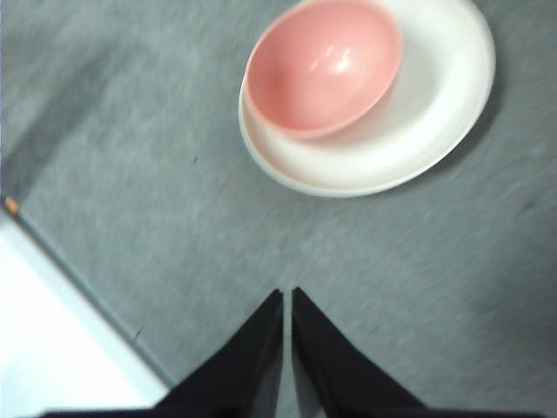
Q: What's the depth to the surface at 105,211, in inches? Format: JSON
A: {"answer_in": 15.5}
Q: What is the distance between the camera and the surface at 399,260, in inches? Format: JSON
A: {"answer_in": 11.2}
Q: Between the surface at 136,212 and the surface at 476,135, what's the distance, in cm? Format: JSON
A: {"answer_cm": 30.5}
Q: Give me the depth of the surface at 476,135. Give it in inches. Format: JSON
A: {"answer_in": 11.7}
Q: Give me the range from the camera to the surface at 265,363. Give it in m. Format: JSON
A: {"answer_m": 0.083}
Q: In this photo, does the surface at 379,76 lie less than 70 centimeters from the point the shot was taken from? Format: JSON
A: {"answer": true}
